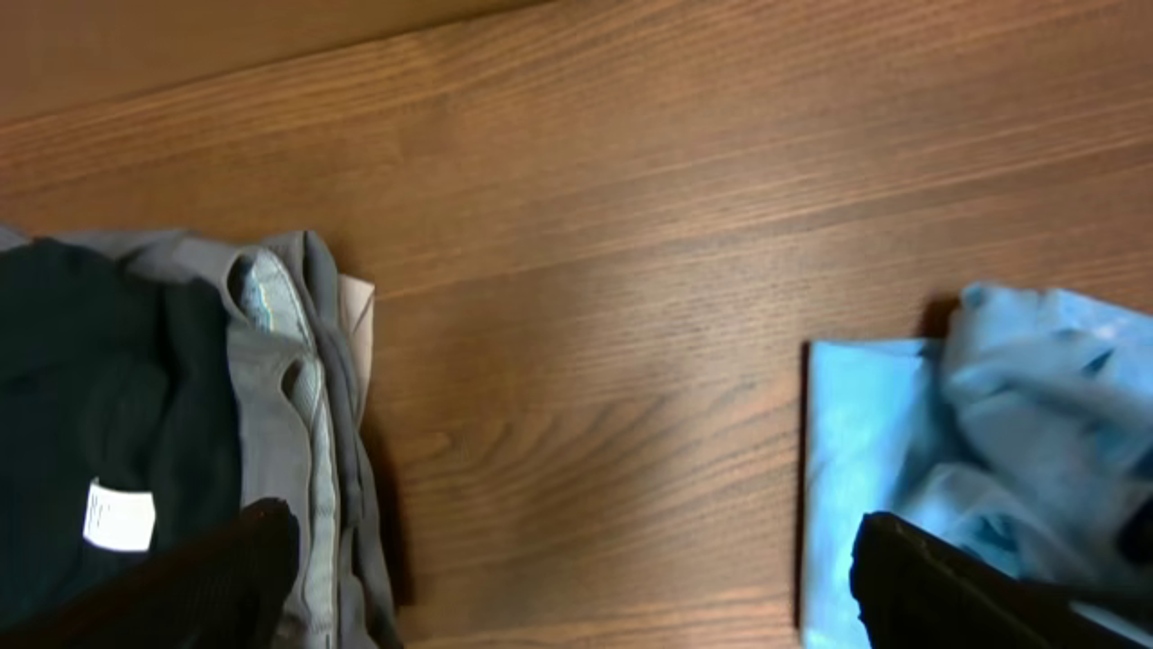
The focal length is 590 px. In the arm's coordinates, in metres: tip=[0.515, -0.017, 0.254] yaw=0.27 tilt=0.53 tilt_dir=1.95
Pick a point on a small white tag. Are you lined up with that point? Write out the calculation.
Small white tag: pixel (121, 512)
Going straight down, the gripper lands at: (603, 415)
Offset right in the image ≈ -0.221 m
Offset up in the image ≈ -0.042 m
Image right, in the arm's axes = (cos(yaw), sin(yaw)) = (cos(0.27), sin(0.27)) = (0.964, 0.267)
Image up, in the arm's axes = (-sin(yaw), cos(yaw)) = (-0.267, 0.964)
Move = offset right × image right + offset up × image up = -0.221 × (0.964, 0.267) + (-0.042) × (-0.267, 0.964) = (-0.202, -0.099) m
Goal = tip + move = (0.515, -0.017) + (-0.202, -0.099) = (0.313, -0.116) m
Distance to move = √((-0.202)² + (-0.099)²) = 0.225 m
Lined up (within 0.02 m)? 0.225 ≥ 0.02, so no
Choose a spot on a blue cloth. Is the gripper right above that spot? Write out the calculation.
Blue cloth: pixel (982, 426)
Going straight down, the gripper lands at: (603, 415)
Offset right in the image ≈ 0.206 m
Offset up in the image ≈ -0.001 m
Image right, in the arm's axes = (cos(yaw), sin(yaw)) = (cos(0.27), sin(0.27)) = (0.964, 0.267)
Image up, in the arm's axes = (-sin(yaw), cos(yaw)) = (-0.267, 0.964)
Move = offset right × image right + offset up × image up = 0.206 × (0.964, 0.267) + (-0.001) × (-0.267, 0.964) = (0.199, 0.054) m
Goal = tip + move = (0.515, -0.017) + (0.199, 0.054) = (0.714, 0.037) m
Distance to move = √(0.199² + 0.054²) = 0.206 m
Lined up (within 0.02 m)? 0.206 ≥ 0.02, so no
